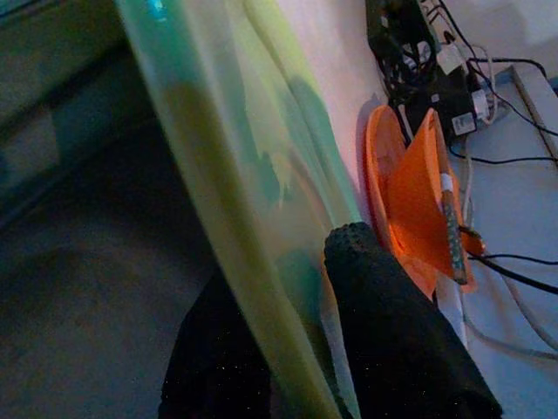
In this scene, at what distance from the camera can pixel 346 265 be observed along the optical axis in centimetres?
7.8

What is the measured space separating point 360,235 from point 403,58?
52.1cm

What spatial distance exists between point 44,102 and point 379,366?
10.2 centimetres

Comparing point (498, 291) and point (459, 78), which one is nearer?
point (498, 291)

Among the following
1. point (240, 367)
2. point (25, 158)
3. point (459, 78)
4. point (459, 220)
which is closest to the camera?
point (240, 367)

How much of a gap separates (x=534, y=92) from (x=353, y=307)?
775mm

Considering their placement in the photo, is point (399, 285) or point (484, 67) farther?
point (484, 67)

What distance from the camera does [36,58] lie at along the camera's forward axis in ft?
0.290

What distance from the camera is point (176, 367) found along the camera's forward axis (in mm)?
62

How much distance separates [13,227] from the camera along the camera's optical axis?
104 millimetres

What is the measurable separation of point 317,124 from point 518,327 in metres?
0.369

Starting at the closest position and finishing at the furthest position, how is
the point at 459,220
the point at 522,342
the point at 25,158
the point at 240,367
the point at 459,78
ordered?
1. the point at 240,367
2. the point at 25,158
3. the point at 459,220
4. the point at 522,342
5. the point at 459,78

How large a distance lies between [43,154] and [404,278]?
9.9cm

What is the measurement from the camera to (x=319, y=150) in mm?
191

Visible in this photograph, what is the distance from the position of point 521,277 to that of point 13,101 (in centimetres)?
43.3

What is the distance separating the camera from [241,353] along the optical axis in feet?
0.200

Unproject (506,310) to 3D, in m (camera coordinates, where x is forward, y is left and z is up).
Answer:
(0.417, -0.275, -0.122)

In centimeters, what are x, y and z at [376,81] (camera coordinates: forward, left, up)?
(48.7, -13.9, 17.6)

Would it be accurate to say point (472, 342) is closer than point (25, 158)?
No

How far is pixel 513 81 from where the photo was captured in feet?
2.316

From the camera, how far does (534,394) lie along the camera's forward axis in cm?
35.6

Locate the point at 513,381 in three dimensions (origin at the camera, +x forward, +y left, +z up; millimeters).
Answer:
(371, -252, -184)

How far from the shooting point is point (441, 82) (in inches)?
24.47
